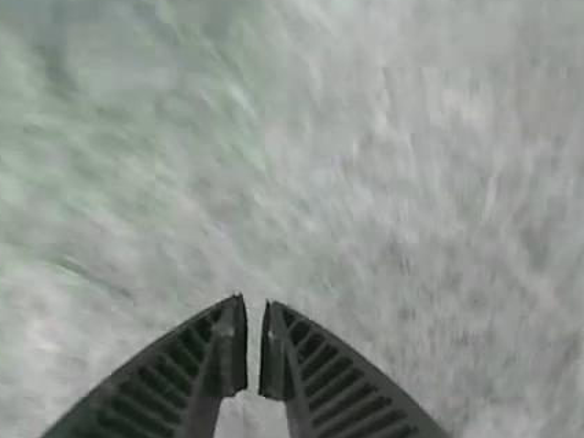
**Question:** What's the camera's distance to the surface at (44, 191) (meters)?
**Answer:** Depth: 0.174 m.

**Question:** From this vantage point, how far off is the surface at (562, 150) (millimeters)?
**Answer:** Maybe 204 mm.

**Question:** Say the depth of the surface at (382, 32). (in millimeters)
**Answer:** Roughly 192 mm from the viewpoint.

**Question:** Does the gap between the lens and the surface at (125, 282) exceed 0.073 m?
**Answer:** yes

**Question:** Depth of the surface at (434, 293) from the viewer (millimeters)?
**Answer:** It's roughly 195 mm from the lens.

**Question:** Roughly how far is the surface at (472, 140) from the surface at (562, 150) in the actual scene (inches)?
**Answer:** Just about 1.3 in.

